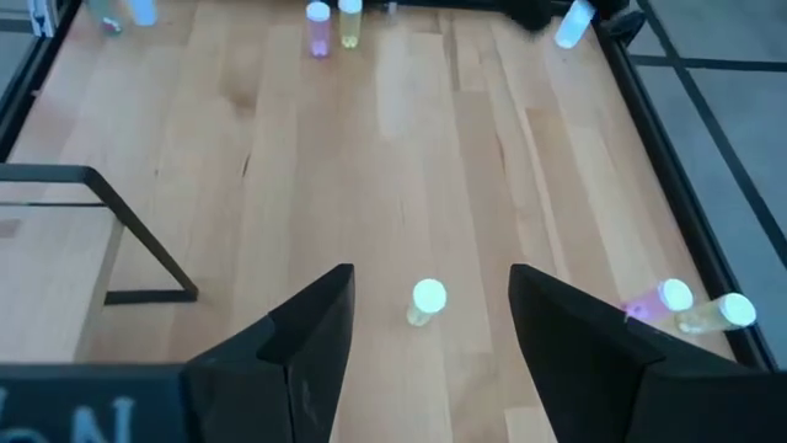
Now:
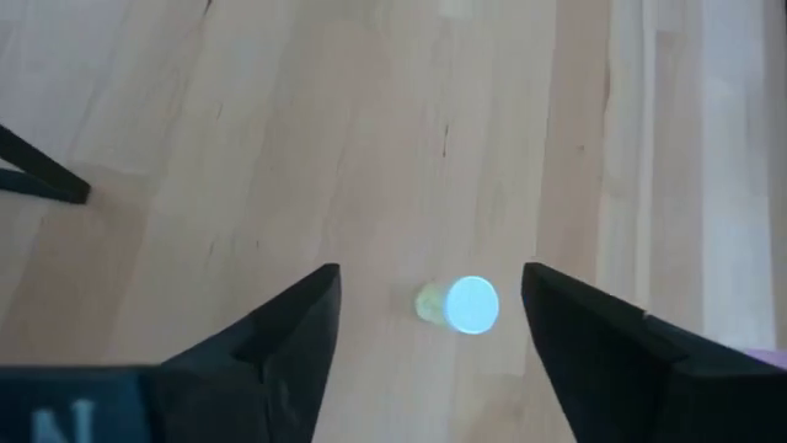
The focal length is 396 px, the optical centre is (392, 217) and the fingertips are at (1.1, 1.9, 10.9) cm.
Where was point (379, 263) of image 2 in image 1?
[376, 296]
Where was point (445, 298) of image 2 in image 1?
[413, 293]
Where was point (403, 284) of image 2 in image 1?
[395, 305]
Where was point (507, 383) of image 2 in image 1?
[483, 359]
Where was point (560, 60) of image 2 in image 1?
[464, 145]
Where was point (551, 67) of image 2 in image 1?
[459, 150]
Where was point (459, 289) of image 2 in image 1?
[418, 287]
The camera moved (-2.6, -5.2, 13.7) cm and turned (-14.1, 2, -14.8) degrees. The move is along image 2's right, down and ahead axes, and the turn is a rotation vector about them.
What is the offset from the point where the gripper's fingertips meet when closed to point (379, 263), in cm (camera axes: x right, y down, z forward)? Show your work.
Same point in image 1: (376, 296)
Lens distortion: small
Corrected for the turn = (376, 296) rotated by (14.1, -2, 14.8) degrees = (356, 190)
Parallax in y = 190 − 263 = -73 px
Pixels from centre = 190 − 217 = -27 px
Depth = (focal length × move down − pixels from centre × move ahead) / parallax = (396 × (-5.2) − (-27) × 13.7) / (-73) = (-2059.2 − (-369.9)) / (-73) = -1689.3 / (-73) = 23.1 cm
Right of the camera = (x − centre x) × depth / focal length = (379 − 392) × 23.1 / 396 = -0.8 cm
Down from the camera = (y − centre y) × depth / focal length = (263 − 217) × 23.1 / 396 = 2.7 cm
From the fingertips = (right, down, depth) − fingertips = (-0.8, 2.7, 23.1) − (1.1, 1.9, 10.9) = (-1.9, 0.8, 12.2) cm
If I closed now, would that point be between the fingertips? no
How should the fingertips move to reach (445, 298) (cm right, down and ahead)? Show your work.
Same point in image 1: (413, 293)
Lens distortion: small
Corrected for the turn = (413, 293) rotated by (14.1, -2, 14.8) degrees = (392, 197)
Parallax in y = 197 − 298 = -101 px
Pixels from centre = 197 − 217 = -20 px
Depth = (focal length × move down − pixels from centre × move ahead) / parallax = (396 × (-5.2) − (-20) × 13.7) / (-101) = (-2059.2 − (-274)) / (-101) = -1785.2 / (-101) = 17.7 cm
Right of the camera = (x − centre x) × depth / focal length = (445 − 392) × 17.7 / 396 = 2.4 cm
Down from the camera = (y − centre y) × depth / focal length = (298 − 217) × 17.7 / 396 = 3.6 cm
From the fingertips = (right, down, depth) − fingertips = (2.4, 3.6, 17.7) − (1.1, 1.9, 10.9) = (1.3, 1.7, 6.8) cm
If I closed now, would that point be between the fingertips? no
